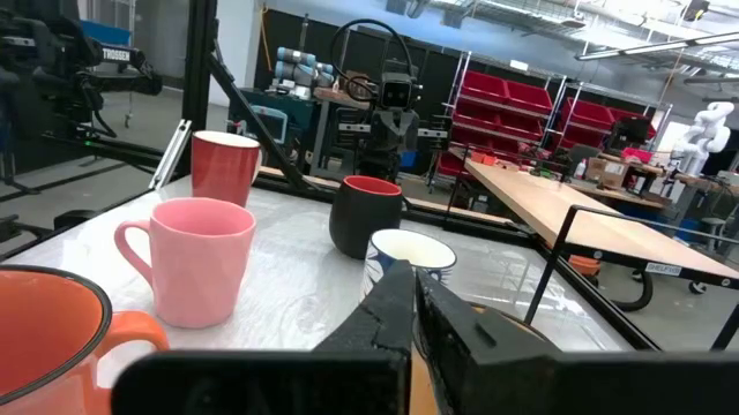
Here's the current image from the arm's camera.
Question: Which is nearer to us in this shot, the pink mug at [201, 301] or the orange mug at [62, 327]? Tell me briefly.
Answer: Should be the orange mug.

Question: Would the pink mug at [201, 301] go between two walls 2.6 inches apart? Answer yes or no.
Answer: No

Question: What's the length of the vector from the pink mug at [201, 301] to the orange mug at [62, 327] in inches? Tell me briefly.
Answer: approx 4.7 inches

